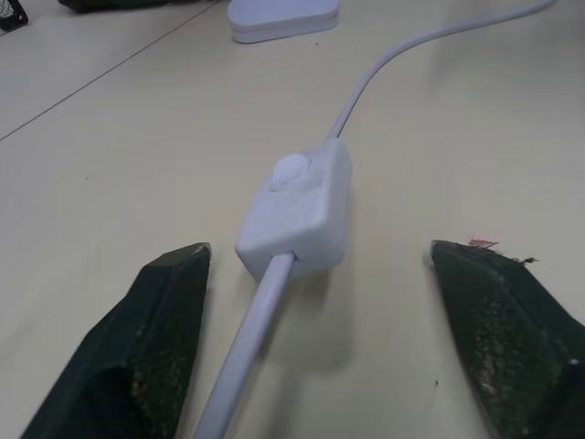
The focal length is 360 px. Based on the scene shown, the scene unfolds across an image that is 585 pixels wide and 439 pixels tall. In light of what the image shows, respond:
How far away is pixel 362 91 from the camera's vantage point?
0.18 metres

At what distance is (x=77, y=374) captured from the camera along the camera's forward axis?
0.190ft

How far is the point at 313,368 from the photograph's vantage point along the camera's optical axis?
0.09m

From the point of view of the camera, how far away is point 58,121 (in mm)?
199

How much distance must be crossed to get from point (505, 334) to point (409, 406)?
2.9cm

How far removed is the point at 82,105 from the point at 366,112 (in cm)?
16.3

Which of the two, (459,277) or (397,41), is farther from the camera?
(397,41)

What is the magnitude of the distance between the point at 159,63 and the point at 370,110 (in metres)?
0.15

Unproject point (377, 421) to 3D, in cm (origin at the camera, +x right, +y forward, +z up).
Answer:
(1.9, 8.1, -4.6)

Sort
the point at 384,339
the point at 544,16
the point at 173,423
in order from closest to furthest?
the point at 173,423, the point at 384,339, the point at 544,16

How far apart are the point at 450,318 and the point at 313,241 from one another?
0.145ft

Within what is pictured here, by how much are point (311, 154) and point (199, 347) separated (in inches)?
2.46

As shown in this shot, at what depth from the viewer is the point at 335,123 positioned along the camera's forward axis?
15.9 cm

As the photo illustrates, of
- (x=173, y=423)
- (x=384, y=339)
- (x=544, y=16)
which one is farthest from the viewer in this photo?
(x=544, y=16)

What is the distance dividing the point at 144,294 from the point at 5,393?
0.06 meters

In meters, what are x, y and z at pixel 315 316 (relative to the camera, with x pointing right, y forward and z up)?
(0.006, 0.101, -0.027)

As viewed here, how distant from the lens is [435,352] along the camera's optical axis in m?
0.09

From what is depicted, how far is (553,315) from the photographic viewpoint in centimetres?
6.2

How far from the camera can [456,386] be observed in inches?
3.28

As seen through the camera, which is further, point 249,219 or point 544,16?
point 544,16

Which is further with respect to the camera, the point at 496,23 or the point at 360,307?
the point at 496,23

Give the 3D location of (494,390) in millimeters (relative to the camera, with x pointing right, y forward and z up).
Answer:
(40, 71, -34)

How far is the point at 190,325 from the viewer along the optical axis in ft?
0.28
